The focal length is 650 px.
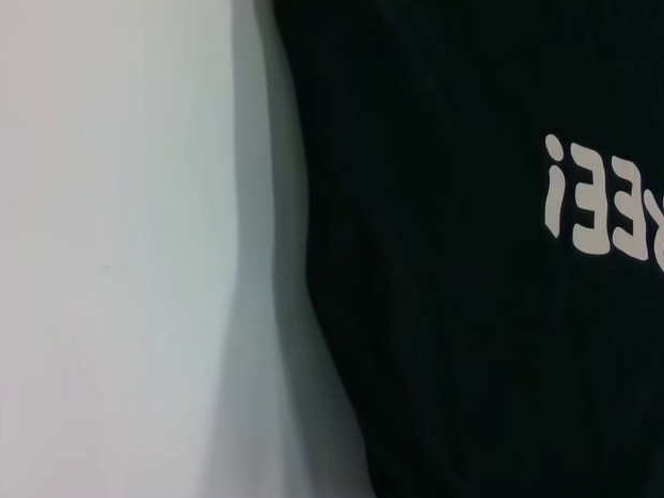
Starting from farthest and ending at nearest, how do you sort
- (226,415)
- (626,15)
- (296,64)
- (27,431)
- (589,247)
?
1. (626,15)
2. (589,247)
3. (296,64)
4. (226,415)
5. (27,431)

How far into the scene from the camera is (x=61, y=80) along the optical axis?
176 mm

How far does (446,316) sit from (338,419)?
2.27 inches

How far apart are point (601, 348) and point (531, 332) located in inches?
2.10

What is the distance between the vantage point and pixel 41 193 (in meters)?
0.17

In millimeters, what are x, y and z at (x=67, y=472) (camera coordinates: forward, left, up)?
(152, 62, -52)

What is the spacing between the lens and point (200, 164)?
0.20m

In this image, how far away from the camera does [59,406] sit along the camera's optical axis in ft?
0.51

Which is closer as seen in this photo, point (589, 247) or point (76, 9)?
point (76, 9)

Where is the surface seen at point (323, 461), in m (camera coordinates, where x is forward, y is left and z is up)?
(0.197, 0.002, -0.064)

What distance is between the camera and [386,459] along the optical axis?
208 millimetres

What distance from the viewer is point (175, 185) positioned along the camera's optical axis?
0.19 metres

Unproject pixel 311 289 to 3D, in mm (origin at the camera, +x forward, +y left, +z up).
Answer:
(209, 7, -13)

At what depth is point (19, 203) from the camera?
161 millimetres

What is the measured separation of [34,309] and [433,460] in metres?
0.13

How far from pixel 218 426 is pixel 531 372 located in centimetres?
13.9

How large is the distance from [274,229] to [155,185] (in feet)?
0.13

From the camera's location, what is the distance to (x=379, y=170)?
0.23 metres

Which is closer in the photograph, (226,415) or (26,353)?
(26,353)

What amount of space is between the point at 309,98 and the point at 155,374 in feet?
0.35

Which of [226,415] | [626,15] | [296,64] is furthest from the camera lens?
[626,15]

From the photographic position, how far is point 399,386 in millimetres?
207

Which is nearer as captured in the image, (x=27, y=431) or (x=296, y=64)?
(x=27, y=431)
